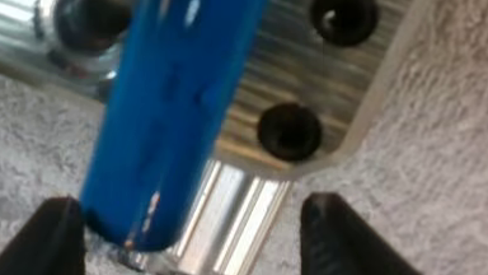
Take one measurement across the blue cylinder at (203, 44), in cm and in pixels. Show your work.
True size ≈ 1.7 cm
Opposite edges: (133, 24), (245, 57)
Apparent size = √((245 − 133)² + (57 − 24)²) = 117 px
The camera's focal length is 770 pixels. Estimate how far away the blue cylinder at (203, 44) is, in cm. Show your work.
Distance = focal length × true size / apparent size = 770 × 1.7 / 117 = 11.2 cm
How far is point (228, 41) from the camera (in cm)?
11.1
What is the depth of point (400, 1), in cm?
12.1
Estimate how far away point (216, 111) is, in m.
0.116
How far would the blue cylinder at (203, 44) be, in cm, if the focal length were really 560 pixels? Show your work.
Distance = focal length × true size / apparent size = 560 × 1.7 / 117 = 8.1 cm
